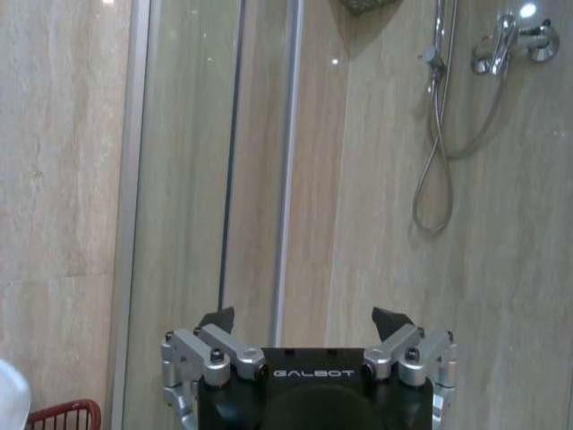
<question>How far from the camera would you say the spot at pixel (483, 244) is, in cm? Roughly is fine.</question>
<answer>92 centimeters</answer>
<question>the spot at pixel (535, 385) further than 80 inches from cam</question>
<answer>no</answer>
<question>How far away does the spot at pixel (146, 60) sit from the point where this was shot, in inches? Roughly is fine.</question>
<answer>27 inches</answer>
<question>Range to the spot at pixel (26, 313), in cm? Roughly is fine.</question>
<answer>60 centimeters</answer>
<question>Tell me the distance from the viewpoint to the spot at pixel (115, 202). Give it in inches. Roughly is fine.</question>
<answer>27 inches</answer>
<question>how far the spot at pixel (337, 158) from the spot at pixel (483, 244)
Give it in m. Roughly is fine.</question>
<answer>0.62 meters</answer>
